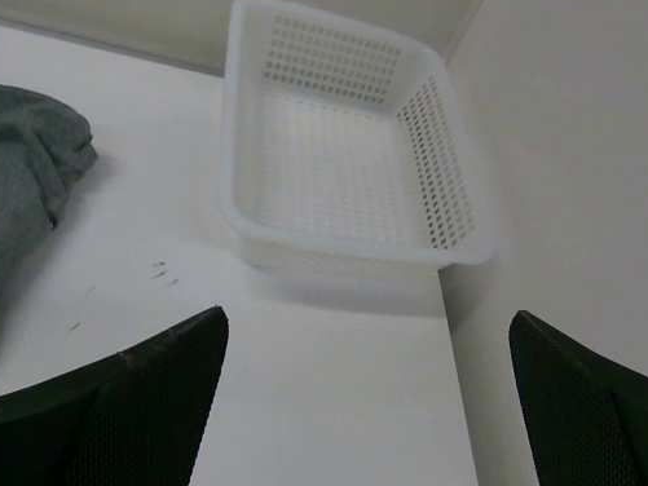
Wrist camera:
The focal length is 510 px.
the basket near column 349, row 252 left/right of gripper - left
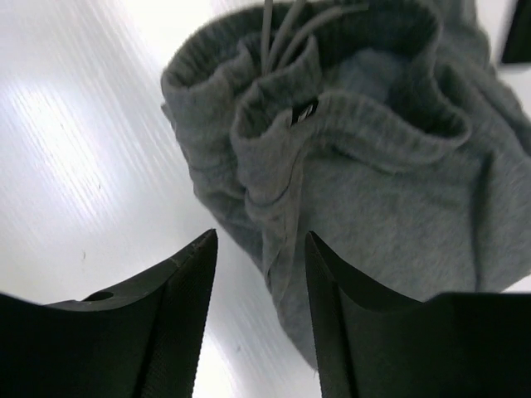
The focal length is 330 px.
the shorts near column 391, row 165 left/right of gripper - right
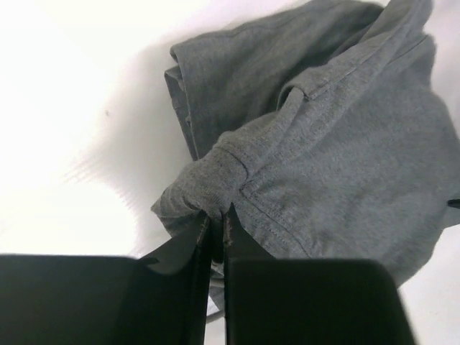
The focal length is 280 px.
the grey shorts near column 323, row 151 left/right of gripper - right
